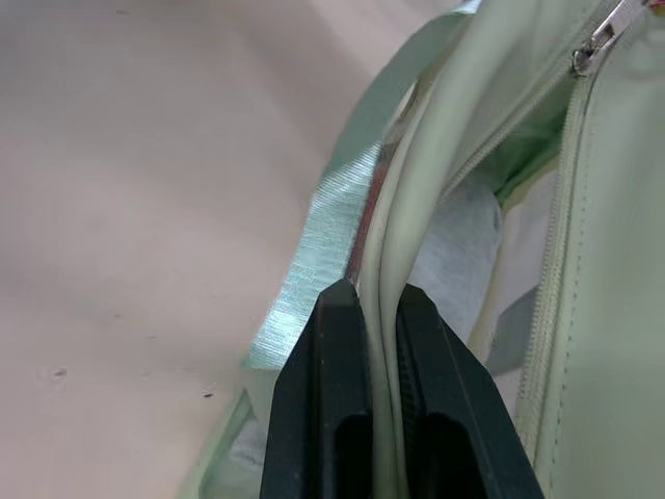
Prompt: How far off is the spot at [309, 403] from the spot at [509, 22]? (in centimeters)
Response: around 8.3 cm

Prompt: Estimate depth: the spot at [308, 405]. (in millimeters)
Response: around 62 mm

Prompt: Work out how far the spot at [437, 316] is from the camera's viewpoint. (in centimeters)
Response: around 7.2 cm

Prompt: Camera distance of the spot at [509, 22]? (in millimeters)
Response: around 83 mm

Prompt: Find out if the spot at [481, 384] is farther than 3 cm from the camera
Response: yes

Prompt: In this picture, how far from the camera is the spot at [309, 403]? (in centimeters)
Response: around 6.2 cm

